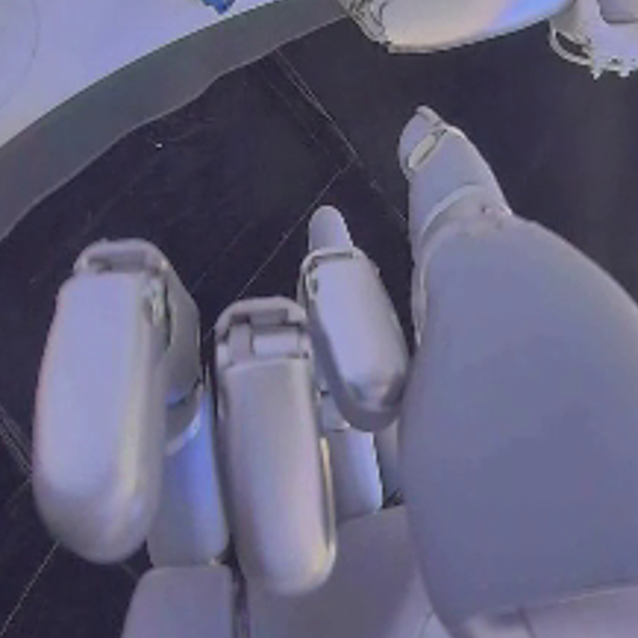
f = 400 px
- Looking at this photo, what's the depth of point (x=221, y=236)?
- Roughly 83.7 cm from the viewpoint.
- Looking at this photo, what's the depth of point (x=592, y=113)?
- Roughly 70.1 cm from the viewpoint.
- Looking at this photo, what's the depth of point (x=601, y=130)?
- Roughly 71.6 cm from the viewpoint.
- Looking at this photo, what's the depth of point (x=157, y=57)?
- Roughly 25.0 cm from the viewpoint.
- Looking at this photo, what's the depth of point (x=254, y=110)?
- Roughly 90.7 cm from the viewpoint.
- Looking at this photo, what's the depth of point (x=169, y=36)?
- Roughly 24.2 cm from the viewpoint.
